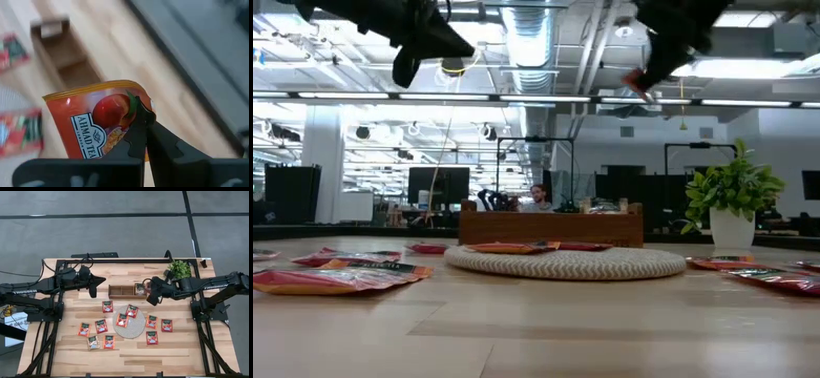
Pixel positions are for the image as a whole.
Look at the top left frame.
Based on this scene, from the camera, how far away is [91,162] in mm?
36

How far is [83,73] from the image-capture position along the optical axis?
0.344 meters

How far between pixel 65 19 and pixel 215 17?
2.330 m

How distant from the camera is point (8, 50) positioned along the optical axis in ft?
1.061

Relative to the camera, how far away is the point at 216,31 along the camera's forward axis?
1995 millimetres

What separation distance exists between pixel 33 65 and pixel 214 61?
1.850m

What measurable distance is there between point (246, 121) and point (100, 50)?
1.724 metres

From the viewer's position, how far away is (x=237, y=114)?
1.559 metres

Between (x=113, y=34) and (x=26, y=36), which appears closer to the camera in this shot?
(x=26, y=36)

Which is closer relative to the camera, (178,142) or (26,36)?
(178,142)

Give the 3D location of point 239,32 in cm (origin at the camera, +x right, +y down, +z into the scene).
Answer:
(147.7, -77.6, 211.1)

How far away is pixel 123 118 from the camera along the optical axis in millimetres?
109

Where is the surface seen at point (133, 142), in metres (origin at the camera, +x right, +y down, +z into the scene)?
(0.004, 0.021, 0.070)

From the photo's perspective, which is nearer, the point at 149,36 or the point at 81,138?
the point at 81,138

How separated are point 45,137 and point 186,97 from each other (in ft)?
1.037

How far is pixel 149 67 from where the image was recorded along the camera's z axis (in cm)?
41.0

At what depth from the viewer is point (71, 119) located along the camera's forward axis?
107 millimetres
